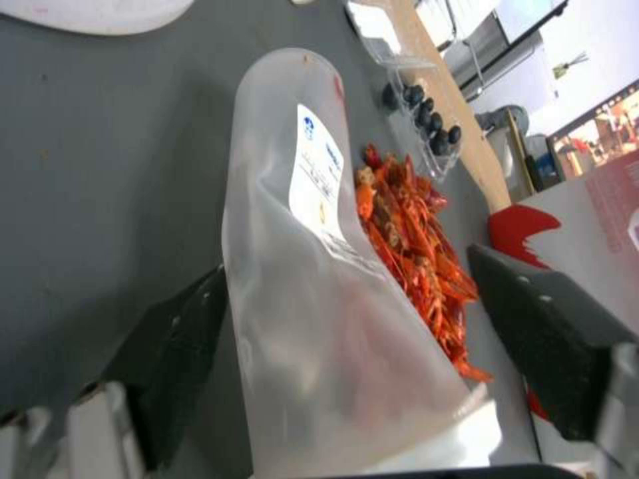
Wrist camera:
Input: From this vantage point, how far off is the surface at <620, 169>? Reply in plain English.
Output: Measured from the camera, the surface at <620, 169> is 0.439 m away.
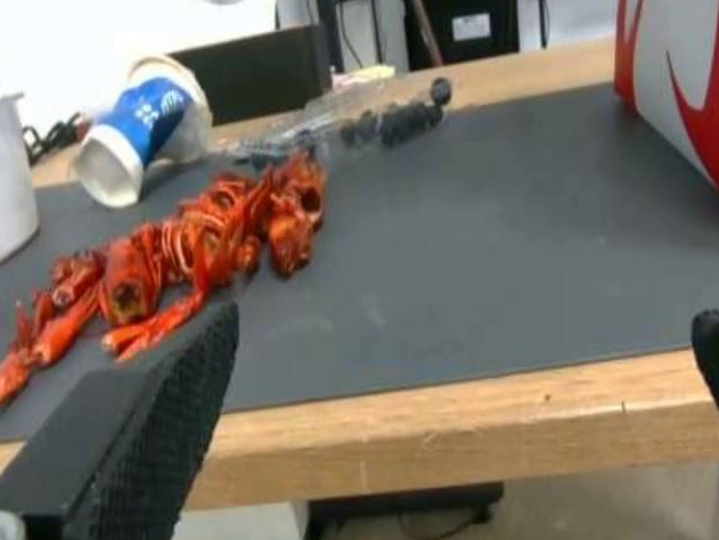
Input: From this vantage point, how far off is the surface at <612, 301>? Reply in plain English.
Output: Measured from the camera, the surface at <612, 301> is 0.237 m away.
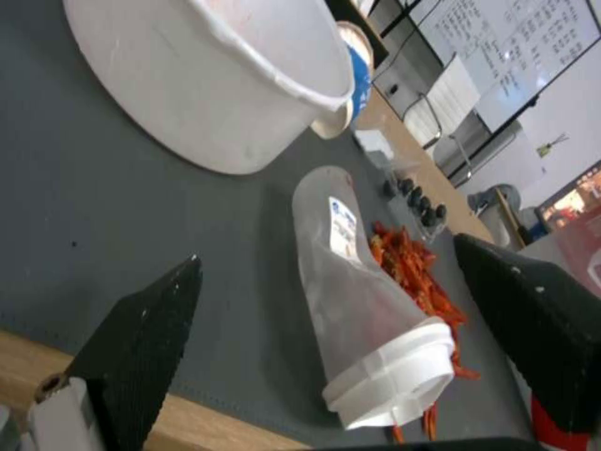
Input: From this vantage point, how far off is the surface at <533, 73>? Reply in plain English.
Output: Measured from the camera, the surface at <533, 73> is 2.410 m away.
